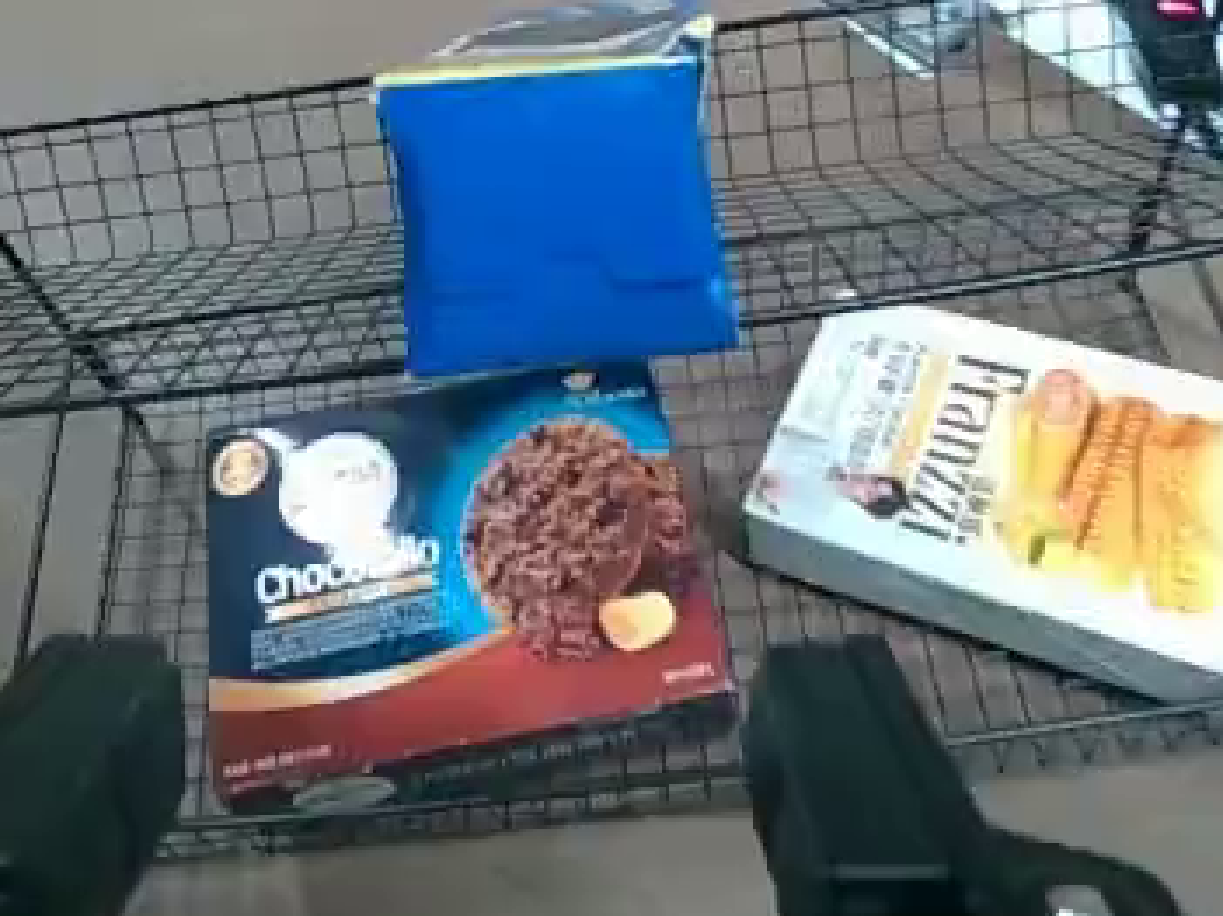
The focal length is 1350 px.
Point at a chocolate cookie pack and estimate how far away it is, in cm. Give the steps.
Location: (454, 572)
Opposite edges: (209, 636), (698, 545)
Apparent size = √((698 − 209)² + (636 − 545)²) = 497 px
Physical size ≈ 15.5 cm
Depth = focal length × physical size ÷ apparent size = 1350 × 15.5 ÷ 497 = 42.1 cm
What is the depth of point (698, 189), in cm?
22.9
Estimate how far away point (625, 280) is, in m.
0.23
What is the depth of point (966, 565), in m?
0.41
